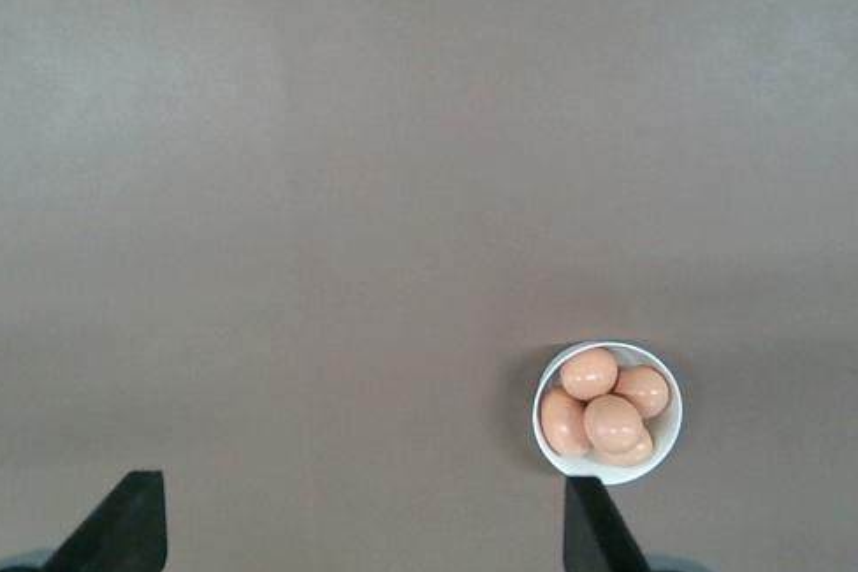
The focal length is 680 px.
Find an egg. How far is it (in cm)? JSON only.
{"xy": [589, 375], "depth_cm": 53.0}
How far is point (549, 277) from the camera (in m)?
0.57
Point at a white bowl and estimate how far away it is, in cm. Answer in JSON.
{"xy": [628, 354], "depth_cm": 55.4}
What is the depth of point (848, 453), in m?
0.58
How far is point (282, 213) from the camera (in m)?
0.56
